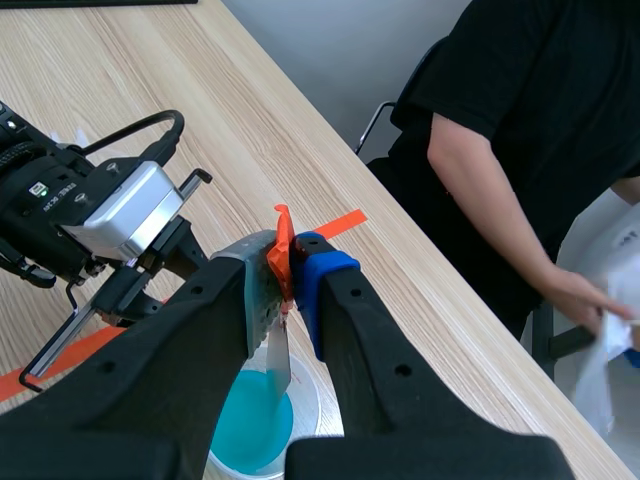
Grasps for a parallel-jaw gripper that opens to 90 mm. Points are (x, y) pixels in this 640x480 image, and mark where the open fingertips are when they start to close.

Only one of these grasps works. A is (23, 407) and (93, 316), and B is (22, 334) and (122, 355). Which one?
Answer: B

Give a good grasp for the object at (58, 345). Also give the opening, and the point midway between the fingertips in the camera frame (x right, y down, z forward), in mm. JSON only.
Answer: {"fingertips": [[55, 323], [94, 362]], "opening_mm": 34, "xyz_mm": [-150, 62, 230]}

